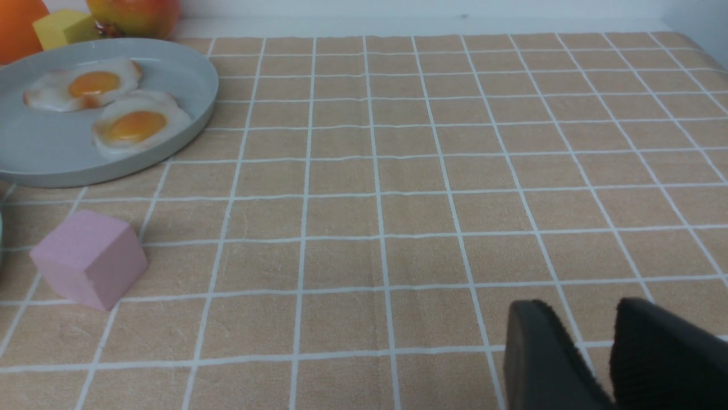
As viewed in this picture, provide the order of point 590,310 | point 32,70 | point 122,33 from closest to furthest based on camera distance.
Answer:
point 590,310 < point 32,70 < point 122,33

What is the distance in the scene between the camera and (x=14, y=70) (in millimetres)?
413

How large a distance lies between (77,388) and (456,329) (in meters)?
0.183

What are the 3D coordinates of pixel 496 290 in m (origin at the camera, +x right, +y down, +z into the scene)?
(0.067, 0.042, 0.284)

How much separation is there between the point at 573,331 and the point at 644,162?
0.166m

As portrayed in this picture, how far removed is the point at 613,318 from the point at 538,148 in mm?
148

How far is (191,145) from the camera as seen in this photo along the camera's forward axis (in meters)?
0.375

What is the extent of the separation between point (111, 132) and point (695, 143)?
0.426 metres

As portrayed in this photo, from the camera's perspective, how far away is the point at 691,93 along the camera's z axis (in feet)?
1.428

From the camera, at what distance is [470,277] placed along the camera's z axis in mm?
291

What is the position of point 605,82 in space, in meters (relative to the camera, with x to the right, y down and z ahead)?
(0.199, -0.114, 0.448)

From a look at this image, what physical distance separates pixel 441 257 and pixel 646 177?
6.51 inches

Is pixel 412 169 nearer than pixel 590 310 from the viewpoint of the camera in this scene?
No

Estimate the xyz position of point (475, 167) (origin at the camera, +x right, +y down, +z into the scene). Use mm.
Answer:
(70, -33, 361)

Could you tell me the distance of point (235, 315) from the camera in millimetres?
270

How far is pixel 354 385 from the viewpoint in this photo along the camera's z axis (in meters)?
0.243

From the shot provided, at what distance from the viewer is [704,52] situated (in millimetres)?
490

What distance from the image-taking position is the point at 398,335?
263 millimetres

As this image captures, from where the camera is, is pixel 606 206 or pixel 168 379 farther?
pixel 606 206

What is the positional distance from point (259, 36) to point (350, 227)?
276 millimetres

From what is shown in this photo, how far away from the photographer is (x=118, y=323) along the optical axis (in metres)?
0.266

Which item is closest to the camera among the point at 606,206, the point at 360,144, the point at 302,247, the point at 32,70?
the point at 302,247

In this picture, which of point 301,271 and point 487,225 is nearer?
point 301,271
